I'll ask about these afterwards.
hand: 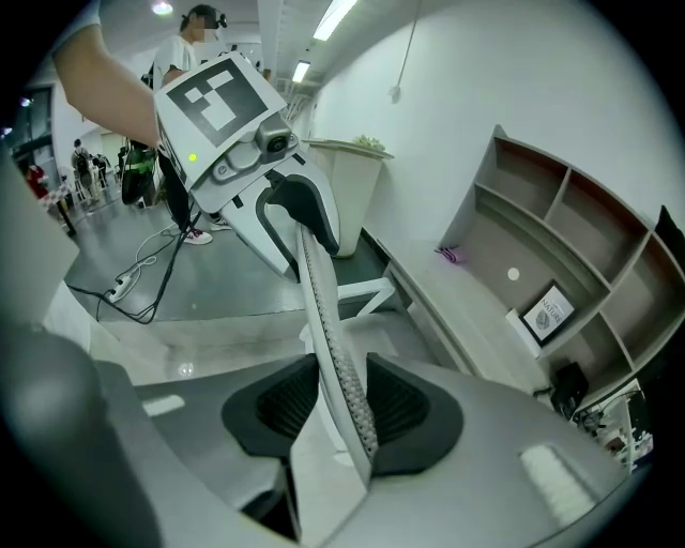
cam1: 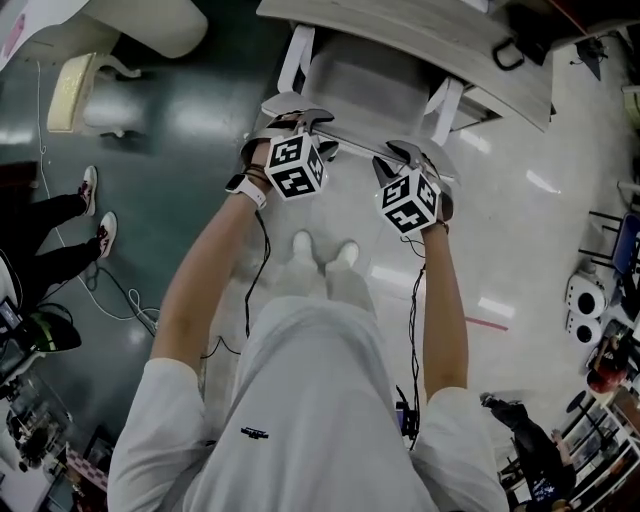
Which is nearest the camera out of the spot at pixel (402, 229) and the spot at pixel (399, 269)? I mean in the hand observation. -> the spot at pixel (399, 269)
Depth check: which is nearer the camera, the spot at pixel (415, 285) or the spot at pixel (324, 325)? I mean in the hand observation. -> the spot at pixel (324, 325)
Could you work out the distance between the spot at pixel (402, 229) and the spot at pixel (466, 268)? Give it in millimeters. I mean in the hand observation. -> roughly 537mm
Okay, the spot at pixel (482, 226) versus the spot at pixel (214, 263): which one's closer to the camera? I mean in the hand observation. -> the spot at pixel (482, 226)
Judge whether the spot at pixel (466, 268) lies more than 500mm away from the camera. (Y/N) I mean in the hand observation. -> Y
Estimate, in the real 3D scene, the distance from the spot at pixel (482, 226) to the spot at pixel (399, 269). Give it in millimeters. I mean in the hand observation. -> roughly 470mm
